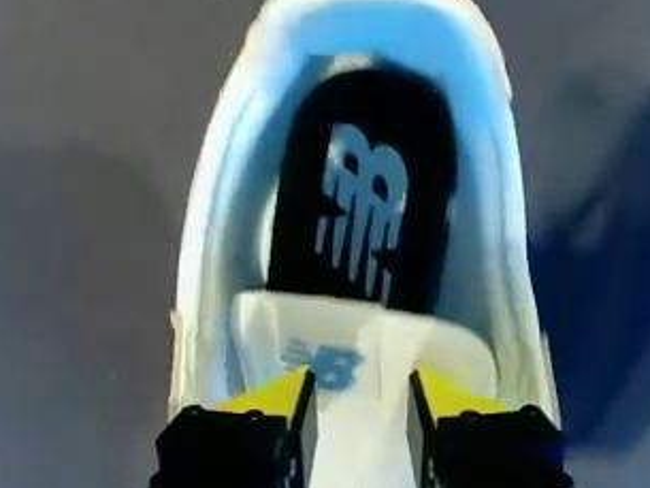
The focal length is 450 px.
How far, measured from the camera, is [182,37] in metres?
0.182

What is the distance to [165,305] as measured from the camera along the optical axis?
0.197 m

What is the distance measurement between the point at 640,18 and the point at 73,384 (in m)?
0.358

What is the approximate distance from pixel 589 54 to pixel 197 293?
200 millimetres

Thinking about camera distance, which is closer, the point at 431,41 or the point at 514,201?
the point at 431,41

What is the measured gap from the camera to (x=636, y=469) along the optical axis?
0.659ft

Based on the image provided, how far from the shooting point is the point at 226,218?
0.113 meters

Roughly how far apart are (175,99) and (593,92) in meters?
0.196

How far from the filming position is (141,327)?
0.199 m

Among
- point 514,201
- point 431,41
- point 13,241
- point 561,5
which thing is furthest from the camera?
point 13,241

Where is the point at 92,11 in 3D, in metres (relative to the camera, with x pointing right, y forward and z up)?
(-0.120, 0.182, 0.112)

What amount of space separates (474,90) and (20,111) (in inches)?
8.77

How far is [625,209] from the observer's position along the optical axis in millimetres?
184

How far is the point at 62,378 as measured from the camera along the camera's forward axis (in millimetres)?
205

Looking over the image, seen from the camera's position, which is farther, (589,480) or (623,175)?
(589,480)

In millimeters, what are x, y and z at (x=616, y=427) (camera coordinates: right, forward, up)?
(159, 198, -108)

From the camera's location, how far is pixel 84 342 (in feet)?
0.662
